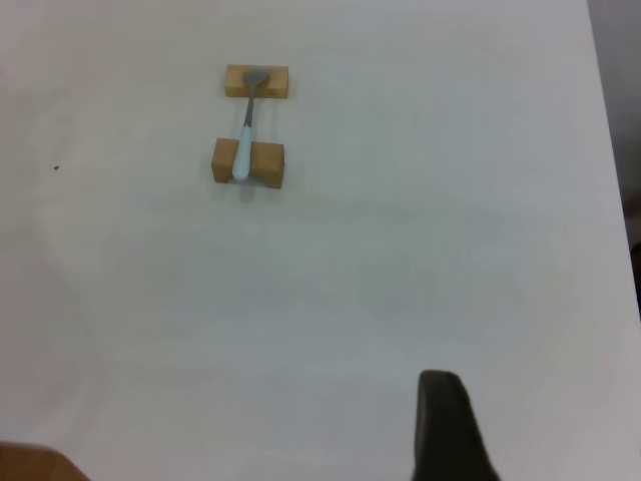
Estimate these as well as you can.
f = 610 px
Which is further off, the spoon at (246, 130) or point (367, 56)?
=> point (367, 56)
Distance of point (507, 33) from the lens, in millimetres? A rough figure will do. Number only.
=> 623
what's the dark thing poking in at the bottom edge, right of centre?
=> probably a black gripper finger
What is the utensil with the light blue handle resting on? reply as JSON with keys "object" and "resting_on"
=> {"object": "utensil with light blue handle", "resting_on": "wooden blocks"}
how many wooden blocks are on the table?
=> two
